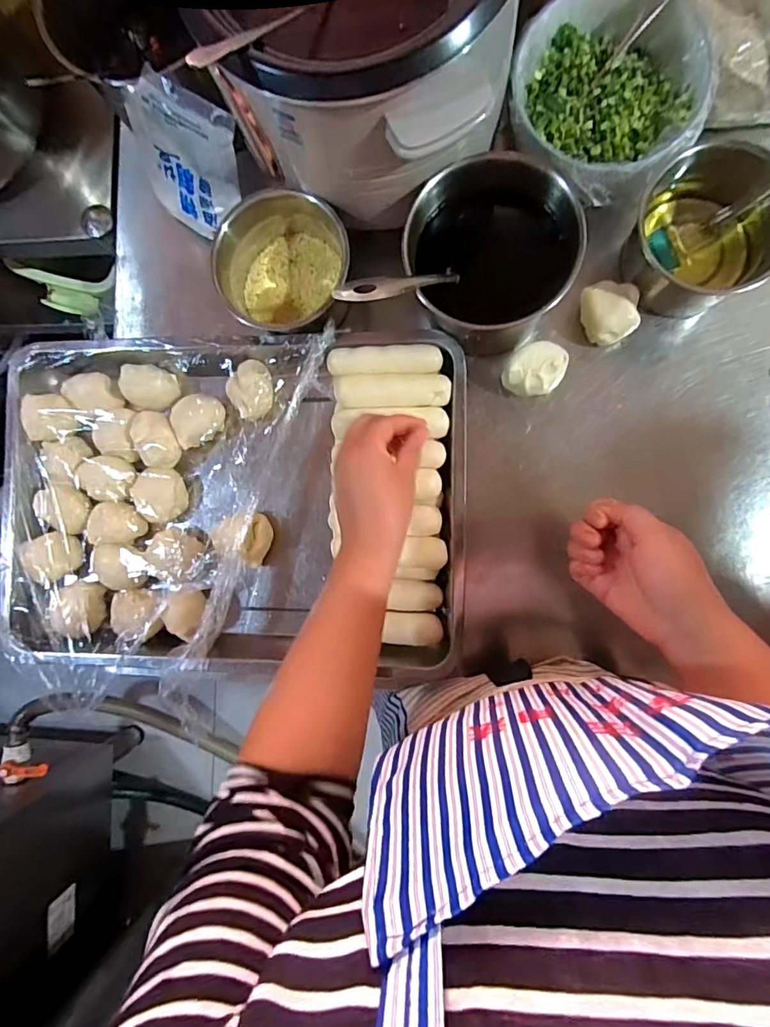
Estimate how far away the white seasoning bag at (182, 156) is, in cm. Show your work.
Endpoints: (149, 70), (212, 240)
True span ~ 17.8 cm
Span in pixels = sqrt((212 - 149)**2 + (240 - 70)**2) = 181 px
Focal length ~ 500 px
Distance from the camera = focal length * true span / span in pixels = 500 * 17.8 / 181 = 49.2 cm
